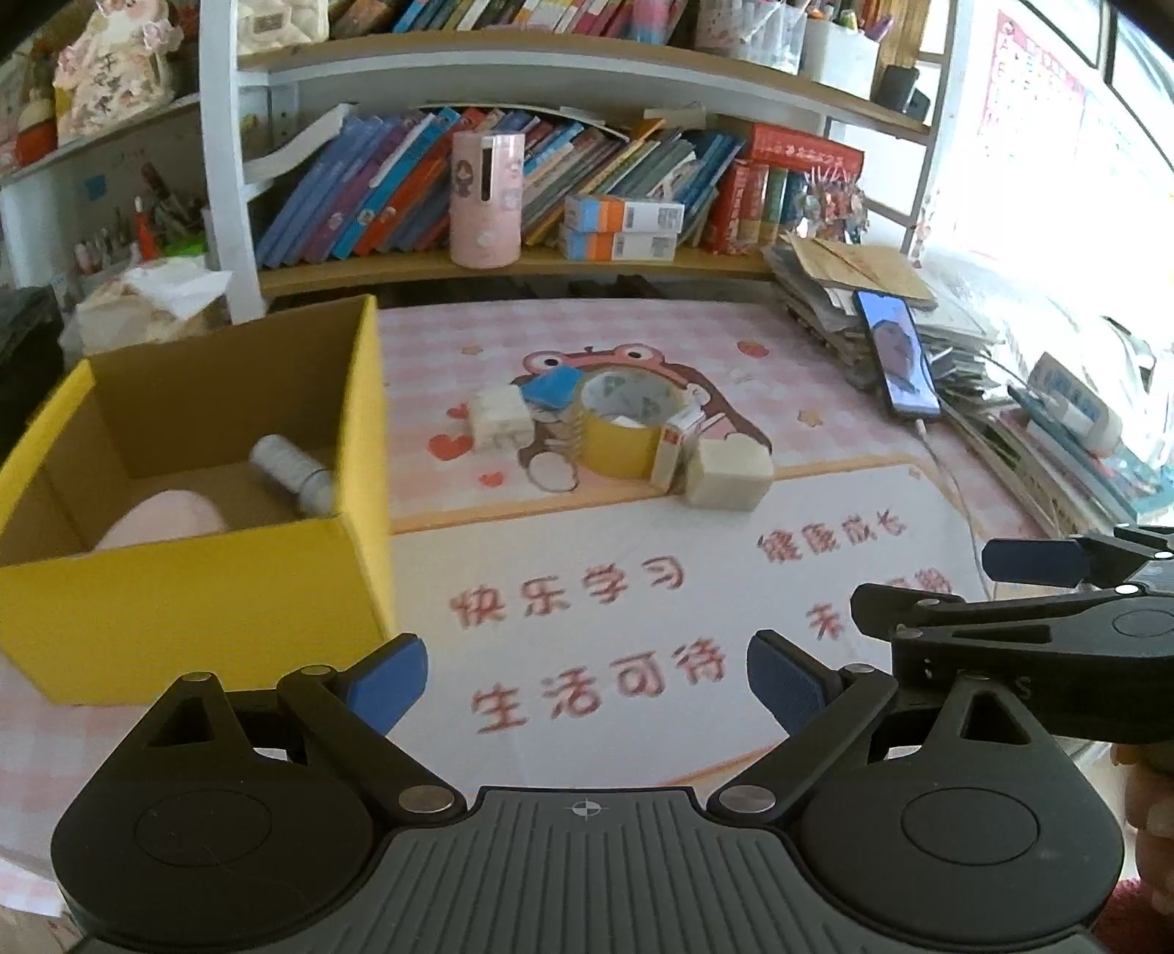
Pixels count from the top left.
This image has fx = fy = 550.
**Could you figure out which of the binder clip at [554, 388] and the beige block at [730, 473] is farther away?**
The binder clip

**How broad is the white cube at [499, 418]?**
~5cm

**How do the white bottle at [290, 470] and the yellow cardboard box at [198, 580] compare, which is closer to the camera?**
The yellow cardboard box

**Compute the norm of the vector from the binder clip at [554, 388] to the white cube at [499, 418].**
~9cm

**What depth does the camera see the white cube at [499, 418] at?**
~39cm

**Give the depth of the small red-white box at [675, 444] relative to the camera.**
~35cm

